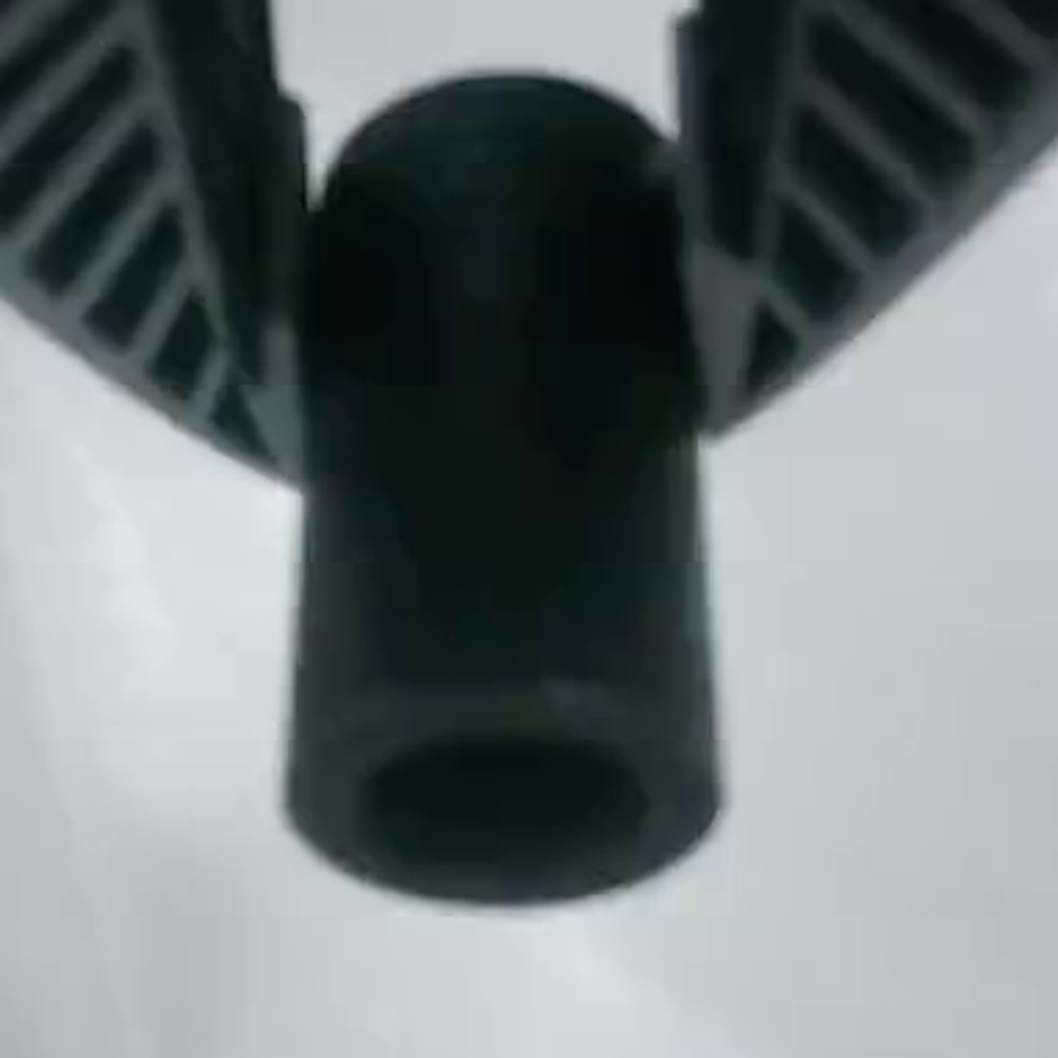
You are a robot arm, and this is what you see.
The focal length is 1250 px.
At what distance from the camera does the black sleeve @ (502, 652) appear? 0.102 m
Width of the black sleeve @ (502, 652) please. 0.037 m
What does the black sleeve @ (502, 652) measure lengthwise? 0.080 m
